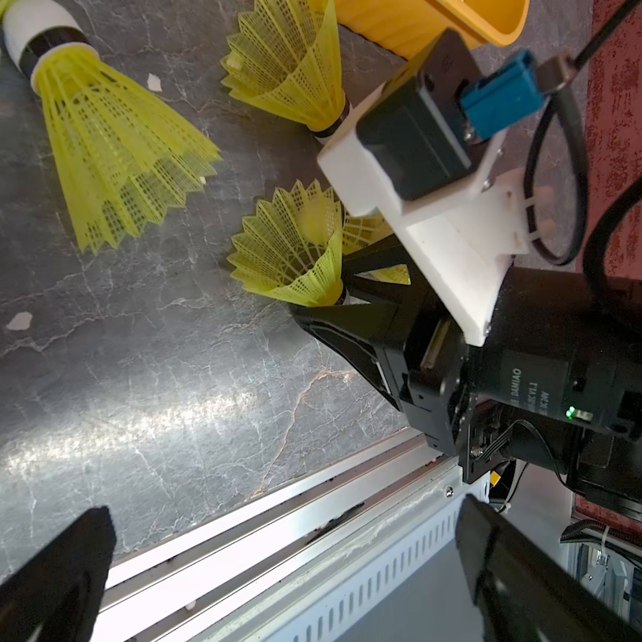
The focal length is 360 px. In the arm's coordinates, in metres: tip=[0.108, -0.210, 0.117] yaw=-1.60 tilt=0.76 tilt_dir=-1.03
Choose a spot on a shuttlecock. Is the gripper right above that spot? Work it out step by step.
Shuttlecock: at (285, 259)
Spot straight below the gripper: (152, 411)
Offset right in the picture ≈ 0.075 m
Offset up in the picture ≈ 0.072 m
Picture right, in the arm's axes = (cos(yaw), sin(yaw)) = (cos(-1.60), sin(-1.60)) = (-0.029, -1.000)
Picture up, in the arm's axes = (-sin(yaw), cos(yaw)) = (1.000, -0.029)
Move = offset right · picture right + offset up · picture up = 0.075 · (-0.029, -1.000) + 0.072 · (1.000, -0.029) = (0.070, -0.077) m
Target = tip + move = (0.108, -0.210) + (0.070, -0.077) = (0.178, -0.287) m
Length of the move = √(0.070² + (-0.077)²) = 0.104 m
Lined up (within 0.02 m)? 0.104 ≥ 0.02, so no
